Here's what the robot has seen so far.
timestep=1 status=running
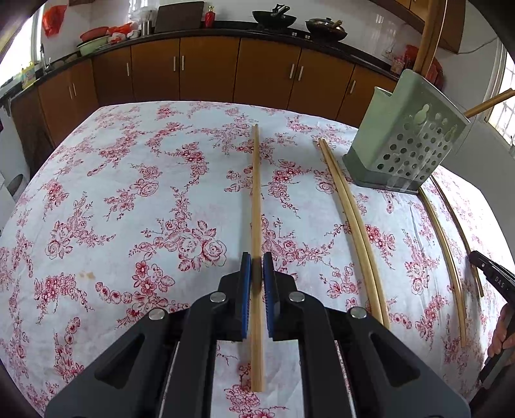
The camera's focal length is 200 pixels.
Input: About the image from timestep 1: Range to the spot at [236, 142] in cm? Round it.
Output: 22 cm
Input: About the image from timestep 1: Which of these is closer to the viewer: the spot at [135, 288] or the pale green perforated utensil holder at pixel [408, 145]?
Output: the spot at [135, 288]
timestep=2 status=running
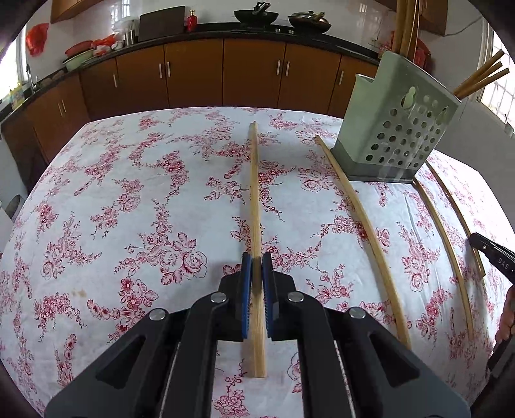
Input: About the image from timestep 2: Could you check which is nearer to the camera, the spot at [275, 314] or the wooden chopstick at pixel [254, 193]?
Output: the spot at [275, 314]
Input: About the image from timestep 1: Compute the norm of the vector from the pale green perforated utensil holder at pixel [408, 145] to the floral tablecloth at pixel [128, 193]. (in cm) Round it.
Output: 28 cm
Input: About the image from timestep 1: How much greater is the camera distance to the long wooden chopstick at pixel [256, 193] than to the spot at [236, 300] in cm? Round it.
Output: 9 cm
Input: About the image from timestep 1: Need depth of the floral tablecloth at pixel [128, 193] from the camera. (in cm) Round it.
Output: 15 cm
